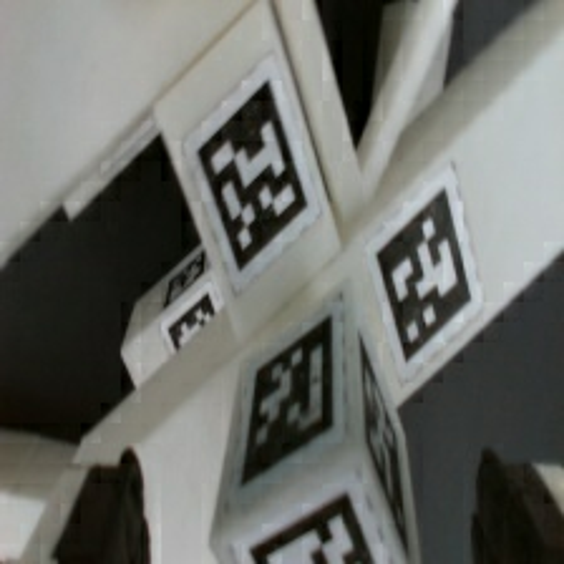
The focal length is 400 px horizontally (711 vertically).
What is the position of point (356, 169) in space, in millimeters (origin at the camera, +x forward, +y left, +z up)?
(104, -18, 16)

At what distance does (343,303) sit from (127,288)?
14.1 cm

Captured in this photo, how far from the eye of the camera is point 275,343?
92mm

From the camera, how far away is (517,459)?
23.0 centimetres

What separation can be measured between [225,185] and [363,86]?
104 mm

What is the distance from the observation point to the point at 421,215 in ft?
0.329

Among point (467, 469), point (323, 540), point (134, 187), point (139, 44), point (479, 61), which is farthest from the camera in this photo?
point (467, 469)

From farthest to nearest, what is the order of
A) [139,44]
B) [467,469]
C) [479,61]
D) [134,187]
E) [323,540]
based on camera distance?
[467,469] > [134,187] > [479,61] > [139,44] > [323,540]

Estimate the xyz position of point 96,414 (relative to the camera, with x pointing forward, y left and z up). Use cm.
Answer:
(20.7, 9.8, -4.0)

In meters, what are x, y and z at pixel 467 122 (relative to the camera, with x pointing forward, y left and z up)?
(0.099, -0.045, 0.022)

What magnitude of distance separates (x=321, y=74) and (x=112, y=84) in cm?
4.9

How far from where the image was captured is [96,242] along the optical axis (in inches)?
7.57

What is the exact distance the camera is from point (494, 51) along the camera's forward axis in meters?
0.110

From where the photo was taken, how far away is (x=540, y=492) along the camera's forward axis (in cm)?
7.0

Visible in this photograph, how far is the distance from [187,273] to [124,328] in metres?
0.046

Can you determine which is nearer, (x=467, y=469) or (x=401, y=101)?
(x=401, y=101)

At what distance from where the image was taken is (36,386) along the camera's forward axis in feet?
0.666

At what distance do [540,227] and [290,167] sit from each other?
6.5cm

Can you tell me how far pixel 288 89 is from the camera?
9.3 cm

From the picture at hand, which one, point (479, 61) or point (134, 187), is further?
point (134, 187)

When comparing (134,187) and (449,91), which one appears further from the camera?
(134,187)

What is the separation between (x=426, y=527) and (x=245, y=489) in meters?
0.194

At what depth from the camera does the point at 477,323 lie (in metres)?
0.107
